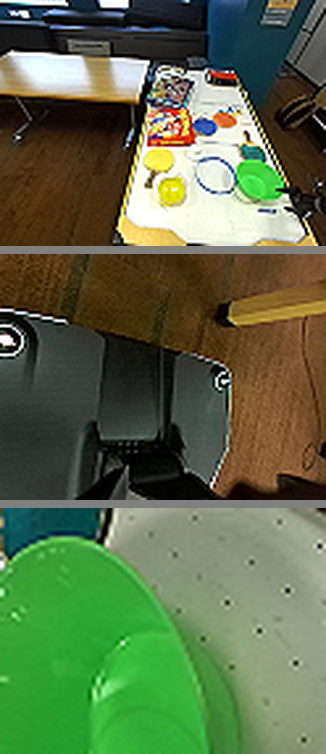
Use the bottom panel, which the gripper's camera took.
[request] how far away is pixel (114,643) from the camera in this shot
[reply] 25.3 centimeters
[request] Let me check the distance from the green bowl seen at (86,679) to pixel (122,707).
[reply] 3.5 centimeters
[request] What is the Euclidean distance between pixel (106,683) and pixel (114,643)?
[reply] 3.1 centimeters
